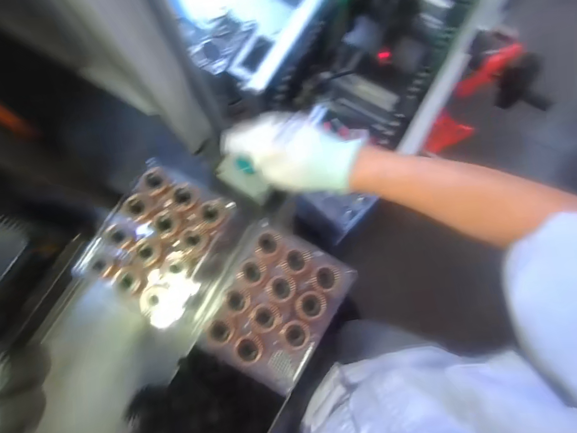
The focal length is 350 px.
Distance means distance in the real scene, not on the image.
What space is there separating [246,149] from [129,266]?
22.9 cm

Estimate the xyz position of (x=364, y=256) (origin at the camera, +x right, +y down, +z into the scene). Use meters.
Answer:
(0.234, 0.123, 1.079)

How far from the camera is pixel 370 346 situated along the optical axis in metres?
0.653

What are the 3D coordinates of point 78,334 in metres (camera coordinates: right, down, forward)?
(-0.329, 0.184, 0.548)

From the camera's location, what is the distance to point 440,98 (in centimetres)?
55.8

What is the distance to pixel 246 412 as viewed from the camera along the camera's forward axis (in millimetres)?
526

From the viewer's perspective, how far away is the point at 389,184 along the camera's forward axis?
1.219ft

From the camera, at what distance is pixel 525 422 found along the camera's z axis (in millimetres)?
209

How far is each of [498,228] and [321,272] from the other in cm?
22.8

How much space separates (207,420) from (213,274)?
21.1 centimetres

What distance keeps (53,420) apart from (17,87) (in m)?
0.652

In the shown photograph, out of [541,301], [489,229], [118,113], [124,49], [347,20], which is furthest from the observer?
[347,20]

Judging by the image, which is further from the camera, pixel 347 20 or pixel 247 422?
pixel 347 20

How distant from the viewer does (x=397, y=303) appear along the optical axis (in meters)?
1.023

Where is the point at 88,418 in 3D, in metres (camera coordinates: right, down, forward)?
(-0.308, 0.313, 0.541)

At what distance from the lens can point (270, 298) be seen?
1.606ft

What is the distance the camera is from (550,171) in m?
1.620

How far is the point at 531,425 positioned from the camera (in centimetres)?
20.5

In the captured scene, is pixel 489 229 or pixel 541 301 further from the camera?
pixel 489 229

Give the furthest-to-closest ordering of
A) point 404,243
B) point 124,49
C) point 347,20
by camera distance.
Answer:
point 404,243 > point 347,20 > point 124,49

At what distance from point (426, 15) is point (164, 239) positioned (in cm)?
62.8

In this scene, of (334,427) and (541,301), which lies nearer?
(541,301)

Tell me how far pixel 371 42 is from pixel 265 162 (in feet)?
1.659
